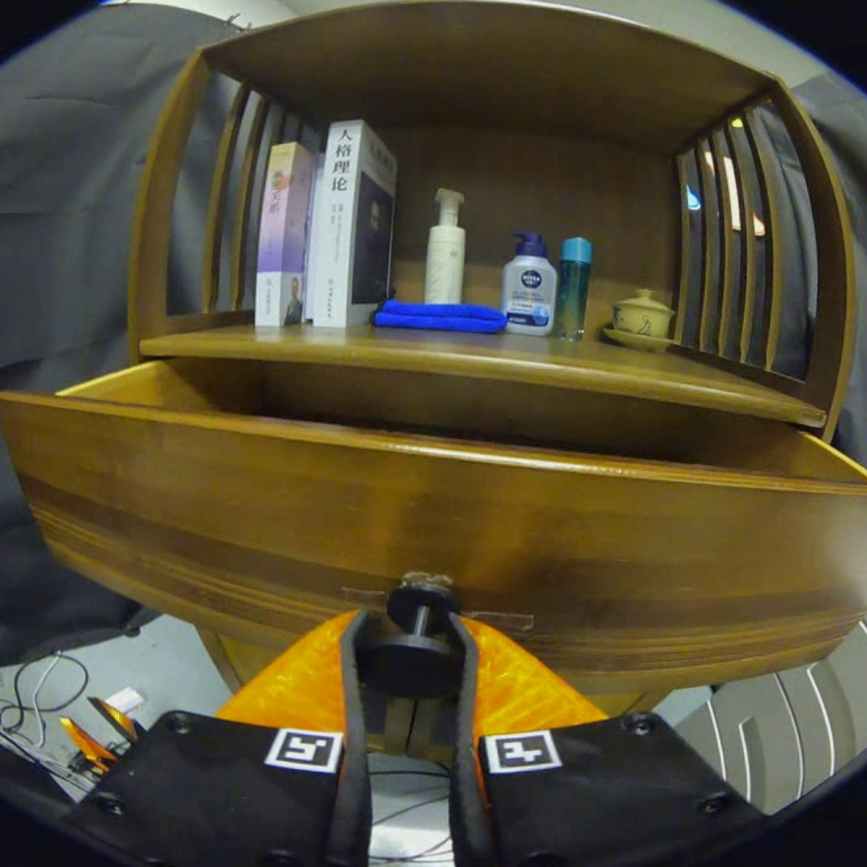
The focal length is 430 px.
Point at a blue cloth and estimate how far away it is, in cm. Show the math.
Pixel: (438, 315)
Endpoints: (376, 313), (508, 320)
Span in pixels = sqrt((508 - 376)^2 + (320 - 313)^2) = 132 px
True span ≈ 13.4 cm
Depth = focal length * true span / span in pixels = 430 * 13.4 / 132 = 43.7 cm
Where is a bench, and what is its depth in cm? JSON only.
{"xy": [488, 355], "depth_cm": 25.3}
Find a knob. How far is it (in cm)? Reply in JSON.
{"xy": [419, 606], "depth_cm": 13.2}
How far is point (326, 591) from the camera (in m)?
0.152
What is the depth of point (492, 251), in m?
0.521
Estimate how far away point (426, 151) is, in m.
0.471
